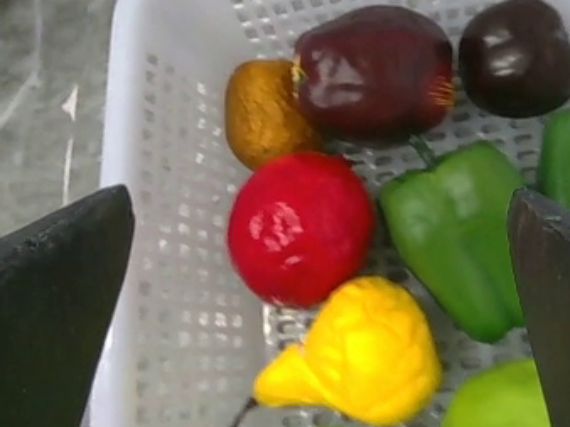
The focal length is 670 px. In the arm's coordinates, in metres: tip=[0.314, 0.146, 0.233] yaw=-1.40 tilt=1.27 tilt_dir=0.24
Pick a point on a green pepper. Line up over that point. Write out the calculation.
Green pepper: pixel (446, 211)
Spot straight below the gripper: (412, 302)
Gap right in the image: about 0.018 m
Gap up in the image: about 0.040 m
Image right, in the arm's axes = (cos(yaw), sin(yaw)) = (cos(-1.40), sin(-1.40)) = (0.170, -0.985)
Image up, in the arm's axes = (-sin(yaw), cos(yaw)) = (0.985, 0.170)
Move = gap right * image right + gap up * image up = 0.018 * (0.170, -0.985) + 0.040 * (0.985, 0.170) = (0.042, -0.011) m
New position = tip + move = (0.314, 0.146) + (0.042, -0.011) = (0.356, 0.135) m
Distance to move = sqrt(0.042^2 + (-0.011)^2) = 0.043 m
Lined up before moving (within 0.02 m)? 0.043 >= 0.02, so no
